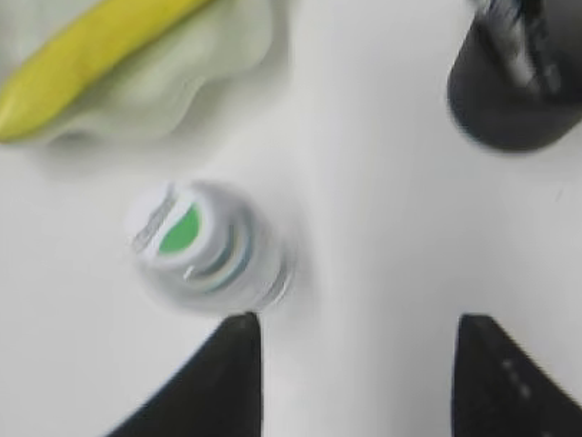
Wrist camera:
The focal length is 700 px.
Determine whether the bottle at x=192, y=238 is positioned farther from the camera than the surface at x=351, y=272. Nope
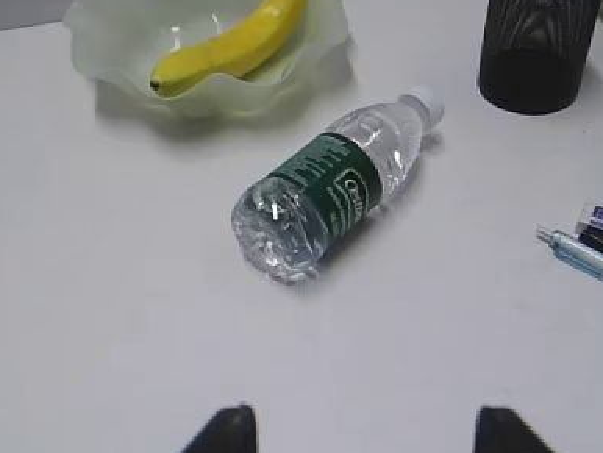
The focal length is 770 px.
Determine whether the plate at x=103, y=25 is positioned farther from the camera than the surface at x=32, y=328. Yep
